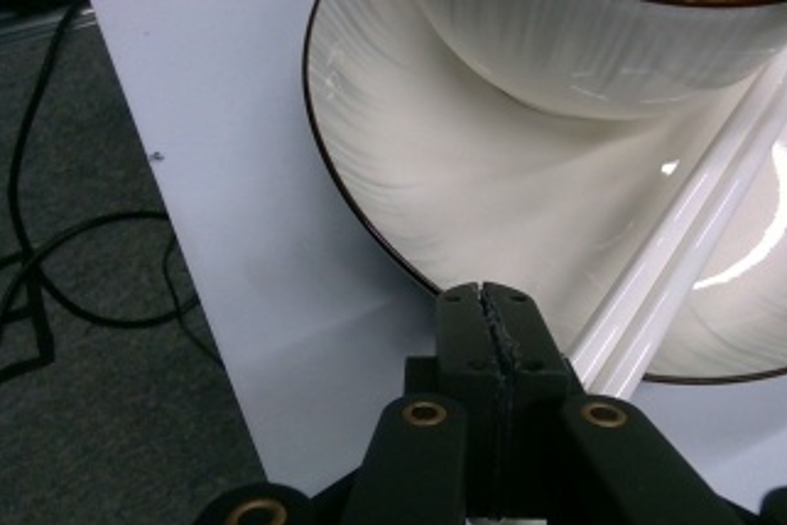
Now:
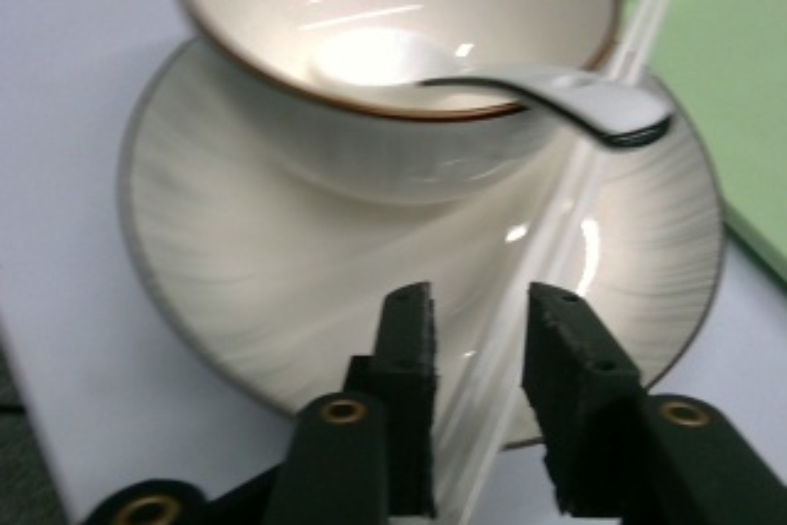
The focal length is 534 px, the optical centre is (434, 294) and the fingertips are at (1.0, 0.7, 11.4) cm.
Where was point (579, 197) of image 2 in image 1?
[758, 137]
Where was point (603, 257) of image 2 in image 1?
out of view
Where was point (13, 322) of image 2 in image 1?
[178, 214]
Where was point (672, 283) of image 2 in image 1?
out of view
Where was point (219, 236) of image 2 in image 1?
[386, 140]
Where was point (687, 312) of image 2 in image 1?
out of view
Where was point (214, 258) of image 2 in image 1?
[384, 161]
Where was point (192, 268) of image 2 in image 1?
[363, 168]
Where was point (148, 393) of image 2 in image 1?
[307, 295]
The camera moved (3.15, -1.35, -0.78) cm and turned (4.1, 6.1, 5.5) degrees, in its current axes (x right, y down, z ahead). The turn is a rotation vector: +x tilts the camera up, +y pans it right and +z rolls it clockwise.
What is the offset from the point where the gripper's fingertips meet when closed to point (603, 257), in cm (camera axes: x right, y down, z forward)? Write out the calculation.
Match in image 1: out of view, so can't triangulate
Estimated depth ≈ 18.1 cm
Right of the camera = (x - centre x) × depth / focal length = (603 - 434) × 18.1 / 534 = 5.7 cm
Down from the camera = (y - centre y) × depth / focal length = (257 - 294) × 18.1 / 534 = -1.3 cm
From the fingertips = (right, down, depth) - fingertips = (5.7, -1.3, 18.1) - (1.0, 0.7, 11.4) = (4.7, -2.0, 6.7) cm
Between the fingers? no
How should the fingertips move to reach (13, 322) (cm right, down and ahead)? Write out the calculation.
Match in image 1: (178, 214)
Lens distortion: small
Corrected for the turn = (178, 214) rotated by (-4.1, -6.1, -5.5) degrees = (101, 278)
Disparity in x = 101 - 13 = 88 px
Pixels from centre = 101 - 434 = -333 px
Depth = (focal length × move right - pixels from centre × move ahead) / disparity = (534 × 3.15 - (-333) × (-0.78)) / 88 = (1682.1 - 259.74) / 88 = 1422.36 / 88 = 16.2 cm
Right of the camera = (x - centre x) × depth / focal length = (13 - 434) × 16.2 / 534 = -12.8 cm
Down from the camera = (y - centre y) × depth / focal length = (322 - 294) × 16.2 / 534 = 0.8 cm
From the fingertips = (right, down, depth) - fingertips = (-12.8, 0.8, 16.2) - (1.0, 0.7, 11.4) = (-13.8, 0.1, 4.8) cm
Between the fingers? no
